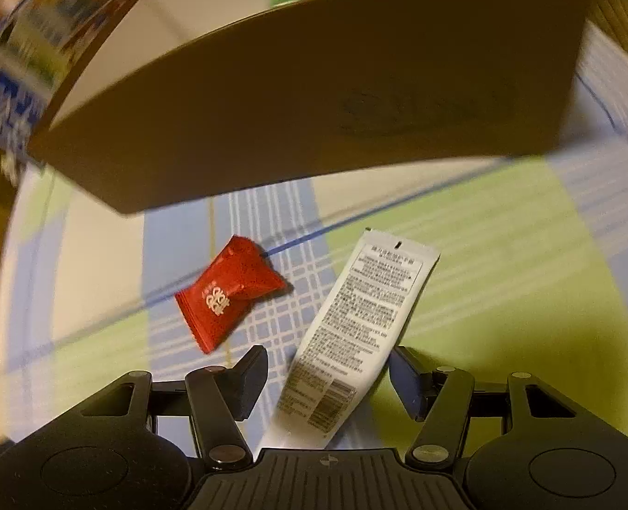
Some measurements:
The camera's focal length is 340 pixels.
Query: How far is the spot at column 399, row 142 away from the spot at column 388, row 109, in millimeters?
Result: Approximately 28 millimeters.
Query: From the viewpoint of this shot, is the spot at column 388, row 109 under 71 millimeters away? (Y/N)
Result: N
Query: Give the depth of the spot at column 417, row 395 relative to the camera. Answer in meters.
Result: Looks like 0.095 meters.
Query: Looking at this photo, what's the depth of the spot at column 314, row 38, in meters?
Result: Estimated at 0.119 meters.
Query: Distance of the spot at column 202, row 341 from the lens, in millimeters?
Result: Close to 199 millimeters.
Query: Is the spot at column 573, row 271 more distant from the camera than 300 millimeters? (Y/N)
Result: N
